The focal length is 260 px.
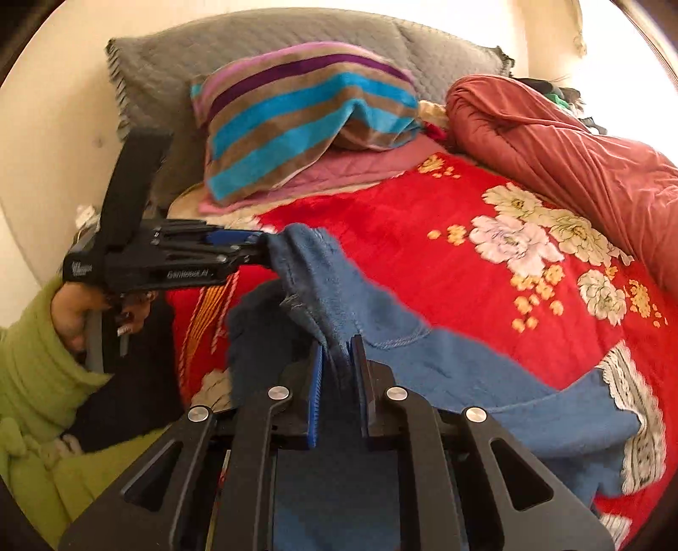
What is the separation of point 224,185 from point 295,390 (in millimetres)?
516

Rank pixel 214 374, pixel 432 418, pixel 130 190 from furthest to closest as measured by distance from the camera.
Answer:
pixel 214 374, pixel 130 190, pixel 432 418

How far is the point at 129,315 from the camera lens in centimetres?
16.0

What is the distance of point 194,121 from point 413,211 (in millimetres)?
626

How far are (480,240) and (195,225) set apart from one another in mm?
365

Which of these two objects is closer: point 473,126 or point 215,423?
point 215,423

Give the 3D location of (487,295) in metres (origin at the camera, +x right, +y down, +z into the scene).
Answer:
(0.173, 0.019, 0.263)

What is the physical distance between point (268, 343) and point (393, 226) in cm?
25.9

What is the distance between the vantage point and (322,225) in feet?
1.339

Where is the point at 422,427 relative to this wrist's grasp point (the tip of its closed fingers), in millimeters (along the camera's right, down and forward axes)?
(21, 3, -71)

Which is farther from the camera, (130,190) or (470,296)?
(470,296)

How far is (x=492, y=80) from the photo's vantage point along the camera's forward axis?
0.482 meters

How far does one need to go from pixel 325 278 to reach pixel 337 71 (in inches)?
21.00

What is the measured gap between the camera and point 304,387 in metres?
0.081

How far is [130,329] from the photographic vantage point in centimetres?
16.2

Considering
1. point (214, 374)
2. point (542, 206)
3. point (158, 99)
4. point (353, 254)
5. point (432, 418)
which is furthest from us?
point (158, 99)

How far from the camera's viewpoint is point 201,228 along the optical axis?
0.706 ft

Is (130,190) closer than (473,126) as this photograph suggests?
Yes

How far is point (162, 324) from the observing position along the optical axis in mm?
275

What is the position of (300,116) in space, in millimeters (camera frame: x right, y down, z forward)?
(-73, -329, 451)

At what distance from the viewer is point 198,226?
0.702 feet

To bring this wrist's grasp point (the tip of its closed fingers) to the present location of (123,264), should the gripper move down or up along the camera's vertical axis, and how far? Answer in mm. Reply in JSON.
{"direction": "up", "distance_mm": 45}

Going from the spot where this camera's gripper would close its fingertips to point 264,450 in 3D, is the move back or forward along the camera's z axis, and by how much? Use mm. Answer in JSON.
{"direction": "back", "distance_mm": 78}

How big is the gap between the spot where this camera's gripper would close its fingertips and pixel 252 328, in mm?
130

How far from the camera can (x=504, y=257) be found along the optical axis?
0.305 metres

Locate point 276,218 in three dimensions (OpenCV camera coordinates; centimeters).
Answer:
(-10.7, -10.8, 44.5)

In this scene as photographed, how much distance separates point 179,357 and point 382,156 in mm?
585
